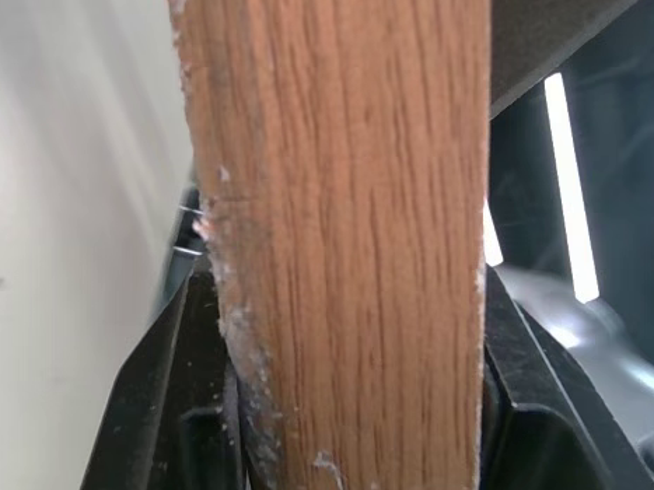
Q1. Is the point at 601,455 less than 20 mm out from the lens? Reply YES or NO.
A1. NO

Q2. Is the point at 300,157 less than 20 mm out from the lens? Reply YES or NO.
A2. NO

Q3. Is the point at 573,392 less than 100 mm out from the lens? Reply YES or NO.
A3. YES

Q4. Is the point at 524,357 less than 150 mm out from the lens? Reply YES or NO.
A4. YES

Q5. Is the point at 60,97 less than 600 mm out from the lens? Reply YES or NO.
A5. YES

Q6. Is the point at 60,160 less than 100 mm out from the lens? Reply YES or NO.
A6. NO

